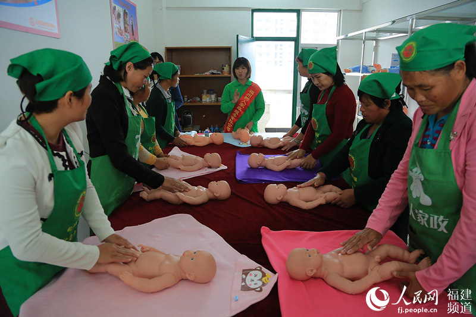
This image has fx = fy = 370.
Q1. Can you tell how far the woman in green cap seen at (120,129) is from the camera, in meters? No need to be exact. Number only.
A1. 1.8

Q2. How long is the baby doll seen at (353,266) please, in meters? No need to be exact. Number only.
A2. 0.5

Q3. Estimate how far from the lens the green apron seen at (109,174) is. Use meters. No need to be exact. Number only.
A3. 1.8

